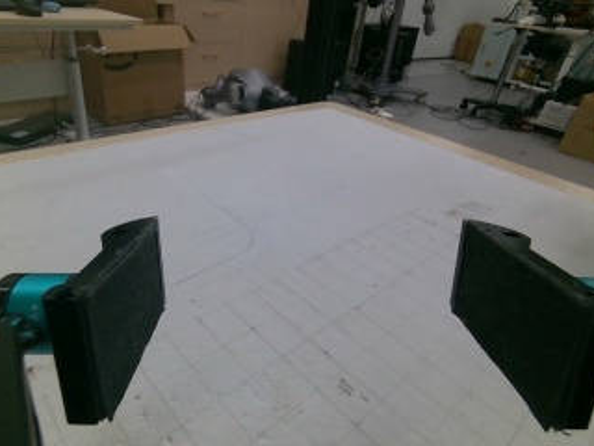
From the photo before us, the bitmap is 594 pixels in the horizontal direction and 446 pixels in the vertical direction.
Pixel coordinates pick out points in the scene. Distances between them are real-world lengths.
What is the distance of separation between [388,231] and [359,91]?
127.59 inches

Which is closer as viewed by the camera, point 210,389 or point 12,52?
point 210,389

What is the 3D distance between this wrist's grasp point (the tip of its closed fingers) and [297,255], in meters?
0.17

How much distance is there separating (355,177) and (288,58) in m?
3.01

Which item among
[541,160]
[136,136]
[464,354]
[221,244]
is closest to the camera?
[464,354]

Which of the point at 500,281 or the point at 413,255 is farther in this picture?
the point at 413,255

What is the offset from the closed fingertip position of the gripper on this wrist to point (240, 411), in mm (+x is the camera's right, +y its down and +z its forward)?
(-27, 76, 62)

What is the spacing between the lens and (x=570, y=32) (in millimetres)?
3255

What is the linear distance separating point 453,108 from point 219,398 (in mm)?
3755

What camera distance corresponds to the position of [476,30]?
5016 mm

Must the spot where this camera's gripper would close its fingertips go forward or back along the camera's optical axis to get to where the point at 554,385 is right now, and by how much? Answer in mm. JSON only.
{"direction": "back", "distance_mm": 44}

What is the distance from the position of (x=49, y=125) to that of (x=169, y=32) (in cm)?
84.6

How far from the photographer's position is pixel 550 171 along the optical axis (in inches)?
96.47

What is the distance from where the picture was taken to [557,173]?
8.018 feet

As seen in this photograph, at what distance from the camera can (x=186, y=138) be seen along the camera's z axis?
1.462 ft

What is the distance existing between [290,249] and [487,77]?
467.1 centimetres

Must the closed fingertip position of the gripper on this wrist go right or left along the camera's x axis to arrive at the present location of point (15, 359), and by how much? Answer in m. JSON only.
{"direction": "left", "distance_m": 0.042}

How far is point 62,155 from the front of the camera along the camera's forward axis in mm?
374

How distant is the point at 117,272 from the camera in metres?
0.07

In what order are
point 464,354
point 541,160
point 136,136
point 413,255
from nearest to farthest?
1. point 464,354
2. point 413,255
3. point 136,136
4. point 541,160

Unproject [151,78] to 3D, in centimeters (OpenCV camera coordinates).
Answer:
(-85.8, -84.6, 230.7)

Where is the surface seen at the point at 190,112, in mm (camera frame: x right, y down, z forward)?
(-691, -713, 2557)

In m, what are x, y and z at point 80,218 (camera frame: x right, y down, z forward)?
(-0.160, -0.003, 0.286)

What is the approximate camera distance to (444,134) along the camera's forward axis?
2.84m

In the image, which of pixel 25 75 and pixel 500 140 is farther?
pixel 500 140

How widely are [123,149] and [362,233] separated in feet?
0.85

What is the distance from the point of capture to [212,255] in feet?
0.88
